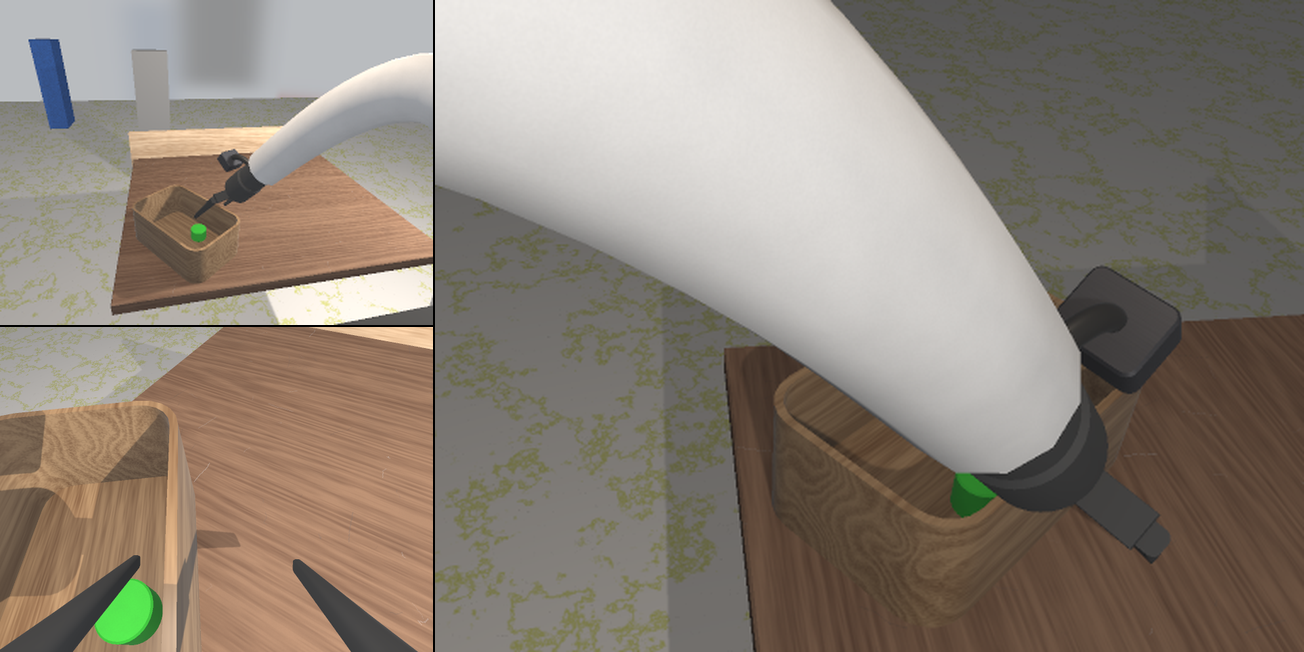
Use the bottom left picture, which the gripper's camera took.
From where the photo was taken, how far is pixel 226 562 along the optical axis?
19.8cm

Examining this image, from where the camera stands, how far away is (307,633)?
16.6 cm

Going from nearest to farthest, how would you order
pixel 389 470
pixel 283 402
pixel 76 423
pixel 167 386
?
pixel 76 423 < pixel 389 470 < pixel 283 402 < pixel 167 386

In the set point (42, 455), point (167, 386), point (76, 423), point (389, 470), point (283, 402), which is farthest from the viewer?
point (167, 386)

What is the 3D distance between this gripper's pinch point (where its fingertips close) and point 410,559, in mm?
160

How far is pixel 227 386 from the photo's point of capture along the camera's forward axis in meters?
0.34

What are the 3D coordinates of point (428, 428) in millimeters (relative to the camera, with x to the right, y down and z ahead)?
(243, -70, 271)

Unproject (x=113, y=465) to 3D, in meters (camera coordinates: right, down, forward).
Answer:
(-0.100, -0.023, 0.229)

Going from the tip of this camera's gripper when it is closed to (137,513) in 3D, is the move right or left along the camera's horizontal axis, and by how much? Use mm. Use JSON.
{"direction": "left", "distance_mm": 76}

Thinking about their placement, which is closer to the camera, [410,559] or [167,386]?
[410,559]

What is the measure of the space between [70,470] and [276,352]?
0.35 meters

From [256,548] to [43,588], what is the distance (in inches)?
6.95

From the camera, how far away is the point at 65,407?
1.43 metres

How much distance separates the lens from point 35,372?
66.02 inches

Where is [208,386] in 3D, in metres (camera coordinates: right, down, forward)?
(-0.011, -0.147, 0.340)

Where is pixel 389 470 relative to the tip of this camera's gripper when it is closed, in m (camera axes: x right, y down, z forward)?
(0.176, -0.068, 0.086)

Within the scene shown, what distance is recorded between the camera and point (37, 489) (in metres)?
0.23

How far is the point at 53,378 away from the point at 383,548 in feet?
6.75

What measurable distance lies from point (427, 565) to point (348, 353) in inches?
13.06

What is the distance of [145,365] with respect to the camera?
1.65 metres

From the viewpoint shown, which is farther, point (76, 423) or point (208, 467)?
point (208, 467)

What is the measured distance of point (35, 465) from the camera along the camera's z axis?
0.701 ft

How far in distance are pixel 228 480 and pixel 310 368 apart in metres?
0.24

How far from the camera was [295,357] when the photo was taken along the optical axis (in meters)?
0.37

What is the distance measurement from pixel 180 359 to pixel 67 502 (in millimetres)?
1716
